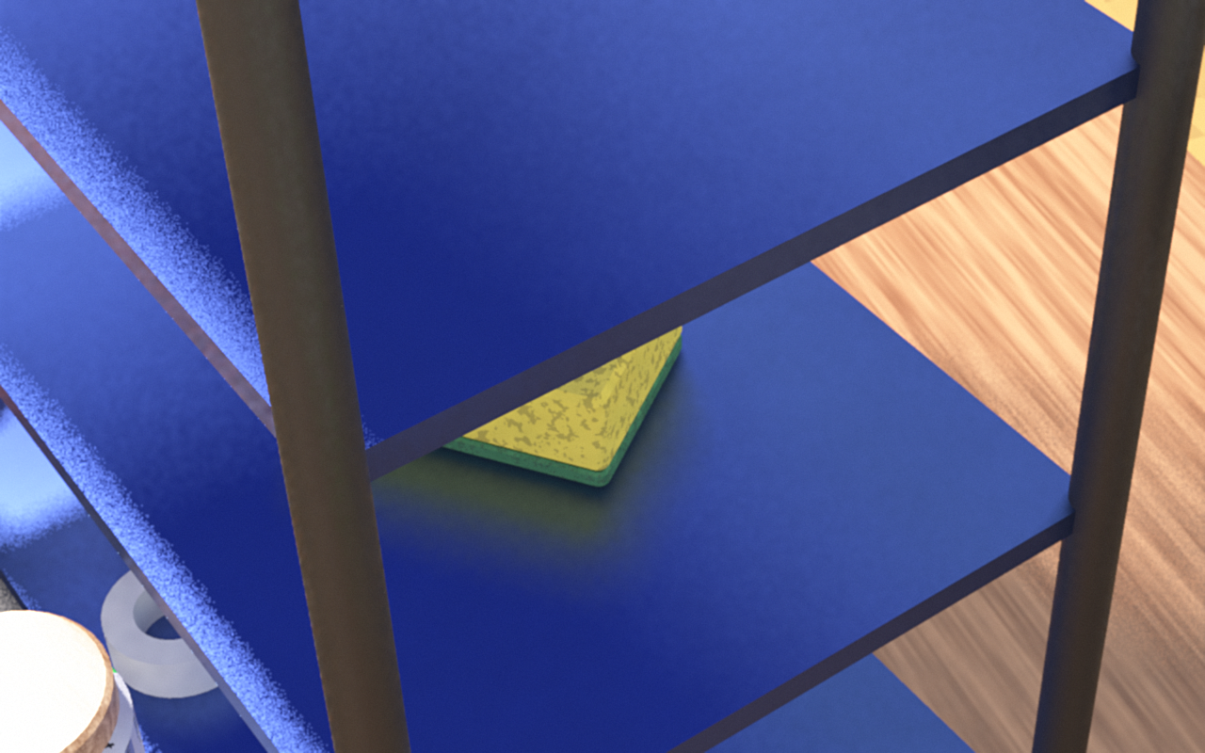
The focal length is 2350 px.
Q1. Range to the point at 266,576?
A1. 69.9cm

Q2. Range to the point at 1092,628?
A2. 73.8cm

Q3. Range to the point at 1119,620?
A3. 90.1cm

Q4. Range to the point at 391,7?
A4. 62.7cm

